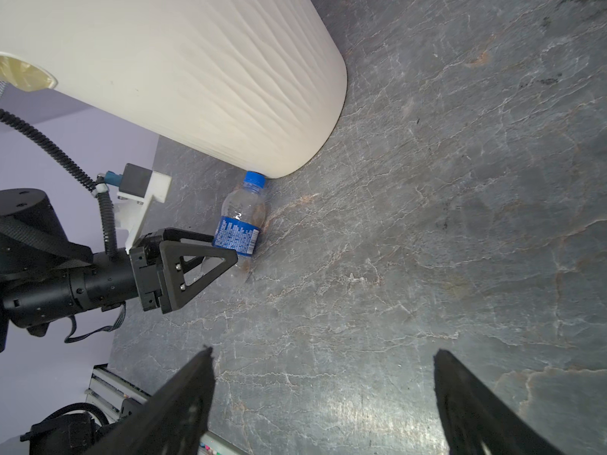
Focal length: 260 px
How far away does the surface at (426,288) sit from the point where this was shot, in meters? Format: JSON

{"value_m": 0.231}

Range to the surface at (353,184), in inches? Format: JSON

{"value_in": 12.1}

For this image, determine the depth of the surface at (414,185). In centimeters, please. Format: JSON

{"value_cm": 25.8}

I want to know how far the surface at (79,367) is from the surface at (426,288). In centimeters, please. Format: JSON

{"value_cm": 82.6}

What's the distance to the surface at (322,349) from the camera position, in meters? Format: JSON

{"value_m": 0.288}

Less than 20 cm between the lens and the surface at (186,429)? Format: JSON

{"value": true}

